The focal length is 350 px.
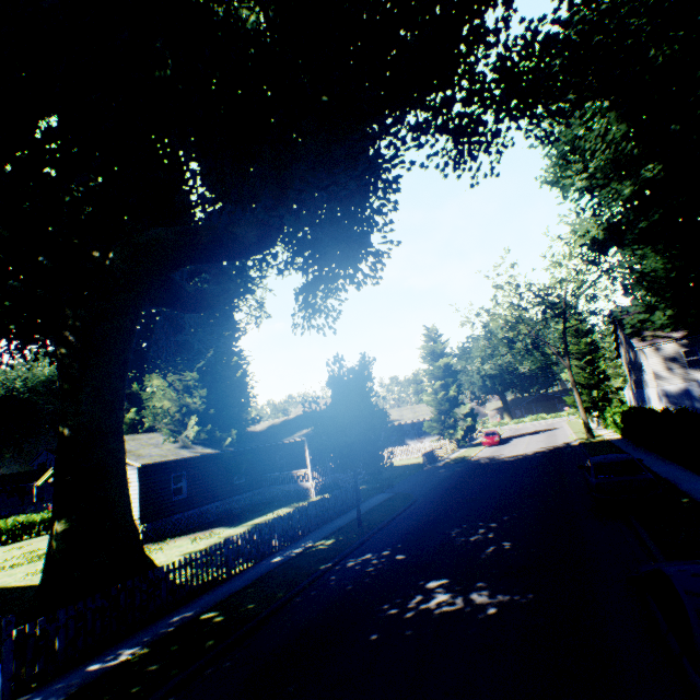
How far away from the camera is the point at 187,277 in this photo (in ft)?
64.6

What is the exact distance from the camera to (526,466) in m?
23.6

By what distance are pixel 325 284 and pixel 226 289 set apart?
5.97 meters

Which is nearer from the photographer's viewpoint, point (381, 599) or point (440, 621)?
point (440, 621)

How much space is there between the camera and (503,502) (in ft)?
51.6

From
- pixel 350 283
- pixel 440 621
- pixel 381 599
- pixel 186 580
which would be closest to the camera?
pixel 440 621

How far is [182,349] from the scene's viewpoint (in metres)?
23.0

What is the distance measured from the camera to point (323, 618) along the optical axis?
27.6ft

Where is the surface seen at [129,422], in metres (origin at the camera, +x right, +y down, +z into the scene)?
(-20.41, 6.73, 32.41)

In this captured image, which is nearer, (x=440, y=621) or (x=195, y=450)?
(x=440, y=621)

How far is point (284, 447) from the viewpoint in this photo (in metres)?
32.1

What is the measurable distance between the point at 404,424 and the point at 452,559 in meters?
39.9

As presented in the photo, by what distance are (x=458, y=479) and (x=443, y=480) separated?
1057 mm

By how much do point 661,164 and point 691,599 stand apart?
24.1m

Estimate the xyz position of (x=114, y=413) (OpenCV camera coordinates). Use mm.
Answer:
(-7660, 2079, 11375)

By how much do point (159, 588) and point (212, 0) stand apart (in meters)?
18.7

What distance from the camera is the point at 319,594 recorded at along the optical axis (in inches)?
384

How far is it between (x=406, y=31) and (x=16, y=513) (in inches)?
2973

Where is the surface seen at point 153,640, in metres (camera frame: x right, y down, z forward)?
(-4.80, 7.10, 8.56)

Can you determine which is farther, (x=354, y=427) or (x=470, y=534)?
(x=354, y=427)

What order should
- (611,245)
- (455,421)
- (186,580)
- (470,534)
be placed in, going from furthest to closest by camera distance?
1. (455,421)
2. (611,245)
3. (470,534)
4. (186,580)

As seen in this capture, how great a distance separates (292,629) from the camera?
816 cm

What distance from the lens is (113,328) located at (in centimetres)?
1159
